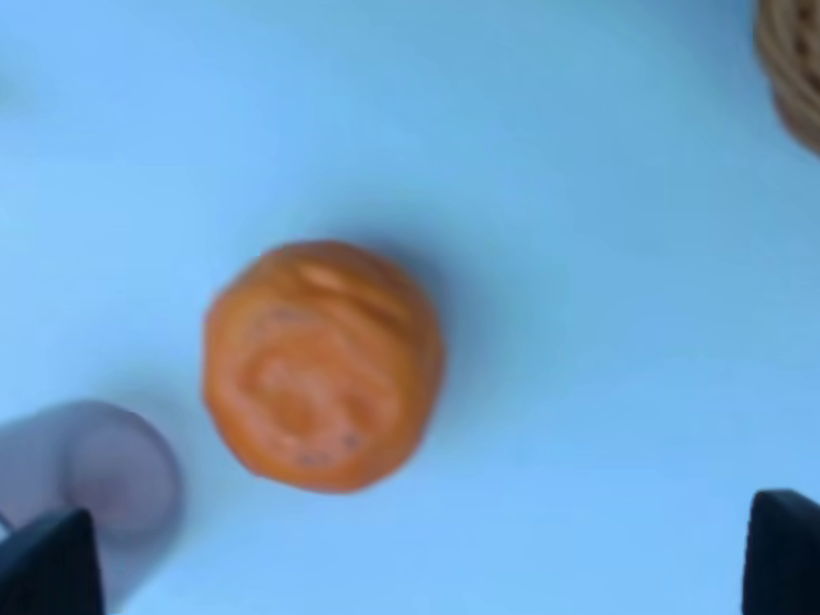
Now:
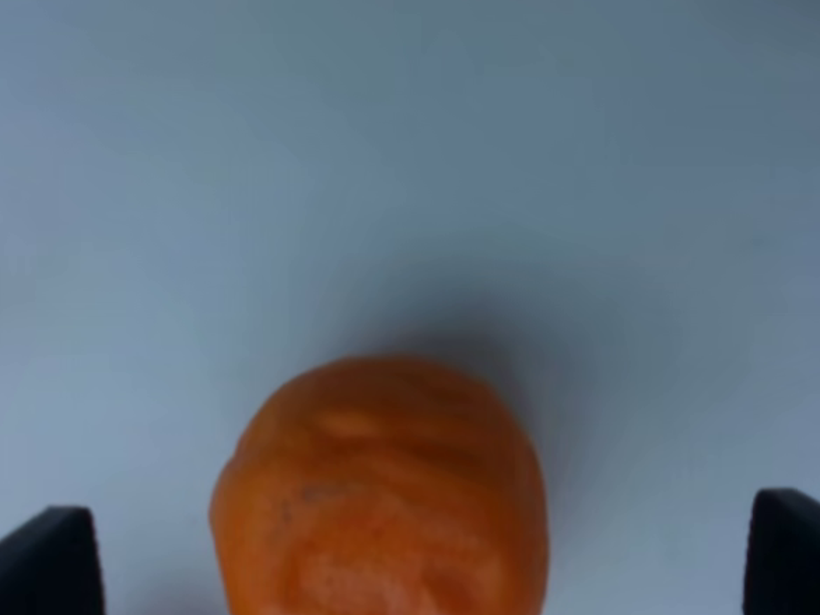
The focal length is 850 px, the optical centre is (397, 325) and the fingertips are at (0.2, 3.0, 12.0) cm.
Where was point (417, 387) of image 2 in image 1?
[378, 270]
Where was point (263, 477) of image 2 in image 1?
[252, 296]
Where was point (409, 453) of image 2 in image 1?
[359, 309]
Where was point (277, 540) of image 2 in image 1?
[250, 341]
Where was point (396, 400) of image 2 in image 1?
[360, 273]
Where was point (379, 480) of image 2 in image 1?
[333, 320]
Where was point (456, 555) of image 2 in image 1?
[371, 387]
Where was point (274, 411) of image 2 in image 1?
[272, 258]
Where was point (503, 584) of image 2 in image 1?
[395, 417]
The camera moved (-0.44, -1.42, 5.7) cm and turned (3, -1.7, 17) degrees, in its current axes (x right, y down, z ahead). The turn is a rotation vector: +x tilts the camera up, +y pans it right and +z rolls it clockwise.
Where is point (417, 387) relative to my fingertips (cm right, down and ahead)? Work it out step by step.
In image 1: (378, 270)
Lens distortion: small
Corrected for the turn = (378, 270) rotated by (-3, 1.7, -17) degrees = (394, 318)
Disparity in y = 318 - 387 = -69 px
Pixels from centre = 318 - 325 = -7 px
Depth = (focal length * move down - pixels from centre * move ahead) / disparity = (850 * (-1.42) - (-7) * 5.7) / (-69) = (-1207 - (-39.9)) / (-69) = -1167.1 / (-69) = 16.9 cm
Right of the camera = (x - centre x) * depth / focal length = (417 - 397) * 16.9 / 850 = 0.4 cm
Down from the camera = (y - centre y) * depth / focal length = (387 - 325) * 16.9 / 850 = 1.2 cm
Offset = (right, down, depth) - fingertips = (0.4, 1.2, 16.9) - (0.2, 3.0, 12.0) = (0.2, -1.8, 4.9) cm
Would the fingertips close on that exact spot? no
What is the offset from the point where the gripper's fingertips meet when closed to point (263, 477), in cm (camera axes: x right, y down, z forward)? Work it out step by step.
In image 1: (252, 296)
Lens distortion: small
Corrected for the turn = (252, 296) rotated by (-3, 1.7, -17) degrees = (282, 380)
Disparity in y = 380 - 477 = -97 px
Pixels from centre = 380 - 325 = 55 px
Depth = (focal length * move down - pixels from centre * move ahead) / disparity = (850 * (-1.42) - 55 * 5.7) / (-97) = (-1207 - 313.5) / (-97) = -1520.5 / (-97) = 15.7 cm
Right of the camera = (x - centre x) * depth / focal length = (263 - 397) * 15.7 / 850 = -2.5 cm
Down from the camera = (y - centre y) * depth / focal length = (477 - 325) * 15.7 / 850 = 2.8 cm
Offset = (right, down, depth) - fingertips = (-2.5, 2.8, 15.7) - (0.2, 3.0, 12.0) = (-2.7, -0.2, 3.7) cm
Would the fingertips close on that exact spot? no
